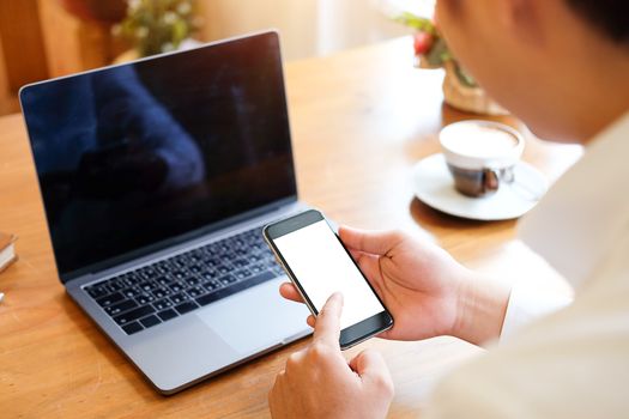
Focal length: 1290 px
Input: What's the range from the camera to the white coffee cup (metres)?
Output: About 1.36 meters.
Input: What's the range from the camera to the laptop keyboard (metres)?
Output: About 1.24 meters.
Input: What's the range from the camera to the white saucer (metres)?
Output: About 1.36 meters.
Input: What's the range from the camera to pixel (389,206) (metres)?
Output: About 1.39 meters.
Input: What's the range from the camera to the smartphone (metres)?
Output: About 1.17 meters.
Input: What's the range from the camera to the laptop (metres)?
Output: About 1.30 meters.
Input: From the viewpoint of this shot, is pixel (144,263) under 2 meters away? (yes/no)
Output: Yes.
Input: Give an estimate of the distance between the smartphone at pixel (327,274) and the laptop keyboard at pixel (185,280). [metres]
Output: About 0.15 meters.
